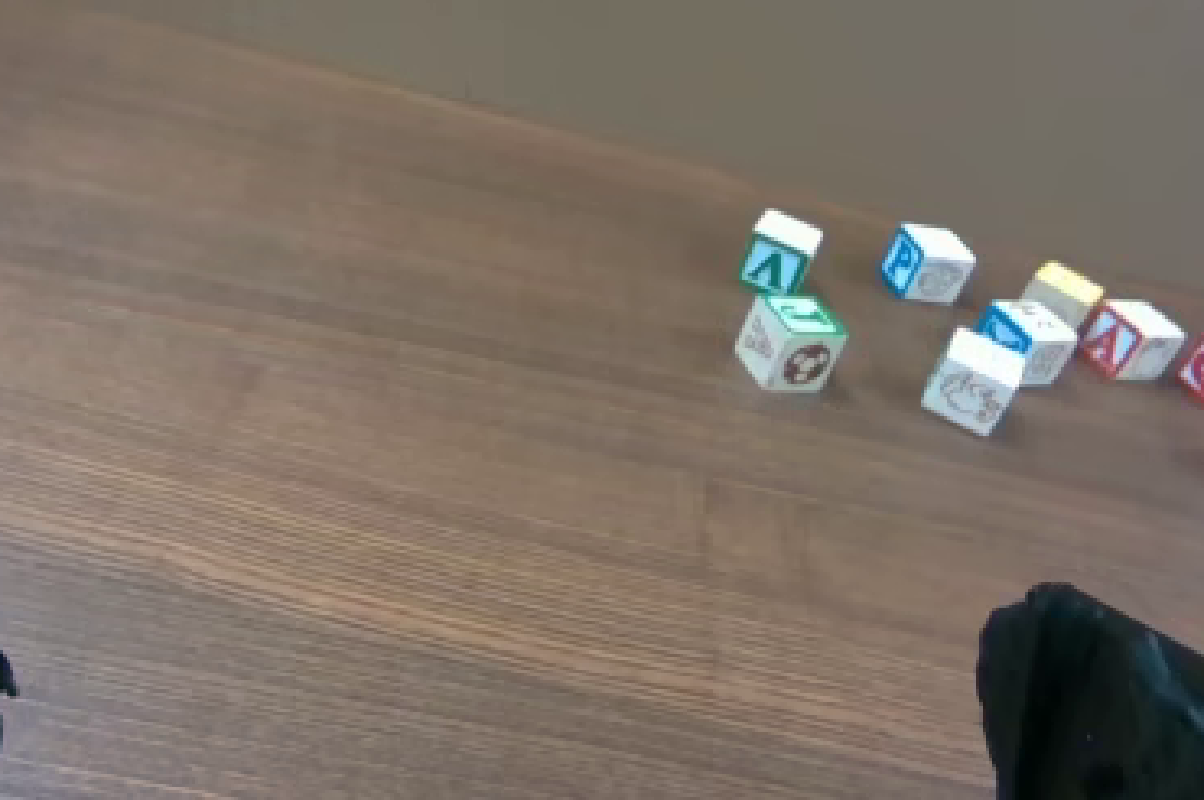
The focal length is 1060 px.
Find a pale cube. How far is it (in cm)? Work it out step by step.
Position in the image: (977, 375)
Edges: (956, 419), (994, 344)
Size in the image = √((994 − 956)² + (419 − 344)²) = 84 px
Actual size ≈ 3.6 cm
Distance from the camera = focal length × actual size ÷ size in the image = 1060 × 3.6 ÷ 84 = 45.4 cm
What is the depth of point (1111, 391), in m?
0.506
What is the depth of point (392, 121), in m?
0.572
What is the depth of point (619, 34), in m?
0.585
